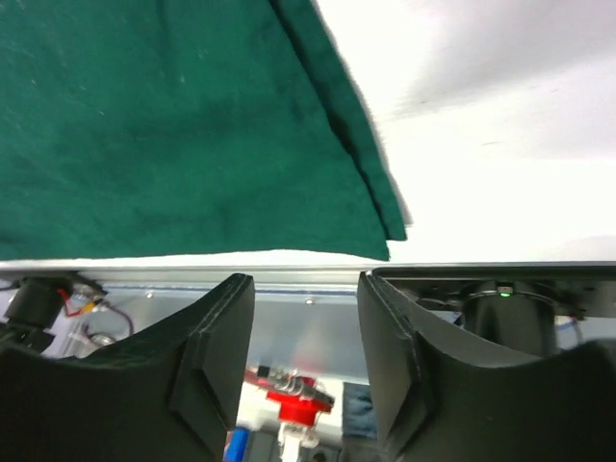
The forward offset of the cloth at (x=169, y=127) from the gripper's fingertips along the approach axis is 8 centimeters.
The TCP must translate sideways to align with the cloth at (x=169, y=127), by 7 centimeters to the left.
